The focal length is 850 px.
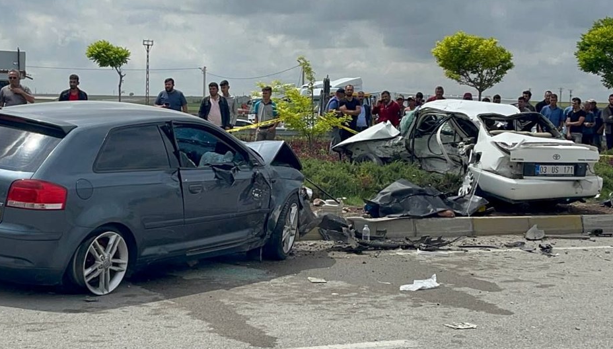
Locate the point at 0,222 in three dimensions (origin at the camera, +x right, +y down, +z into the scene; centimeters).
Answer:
(-223, 35, 615)

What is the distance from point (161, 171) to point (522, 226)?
5.97m

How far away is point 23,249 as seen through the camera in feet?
20.1

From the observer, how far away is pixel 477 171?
1175cm

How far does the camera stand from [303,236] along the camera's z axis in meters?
9.80

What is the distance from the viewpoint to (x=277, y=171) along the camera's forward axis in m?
8.58

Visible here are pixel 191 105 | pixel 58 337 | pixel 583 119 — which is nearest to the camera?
pixel 58 337

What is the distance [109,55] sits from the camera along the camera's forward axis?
48.6m

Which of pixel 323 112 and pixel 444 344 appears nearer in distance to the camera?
pixel 444 344

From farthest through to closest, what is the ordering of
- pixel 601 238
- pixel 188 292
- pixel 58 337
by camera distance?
pixel 601 238 > pixel 188 292 > pixel 58 337

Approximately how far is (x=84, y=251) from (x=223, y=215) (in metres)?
1.58

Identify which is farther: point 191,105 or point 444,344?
point 191,105

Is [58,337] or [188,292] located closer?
[58,337]

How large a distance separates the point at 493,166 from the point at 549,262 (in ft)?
8.33

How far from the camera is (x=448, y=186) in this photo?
12.6 metres

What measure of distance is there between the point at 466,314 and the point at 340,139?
34.3 ft

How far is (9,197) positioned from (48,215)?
31 centimetres

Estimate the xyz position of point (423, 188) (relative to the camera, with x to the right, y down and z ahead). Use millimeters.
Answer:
(1525, 185, 11099)

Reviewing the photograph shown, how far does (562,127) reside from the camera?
701 inches

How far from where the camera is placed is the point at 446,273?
8.33 m

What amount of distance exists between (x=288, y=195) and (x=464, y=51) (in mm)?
35641

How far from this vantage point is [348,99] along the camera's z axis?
55.6ft

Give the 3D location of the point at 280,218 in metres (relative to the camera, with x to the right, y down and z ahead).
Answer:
(-0.26, 0.44, 8.42)
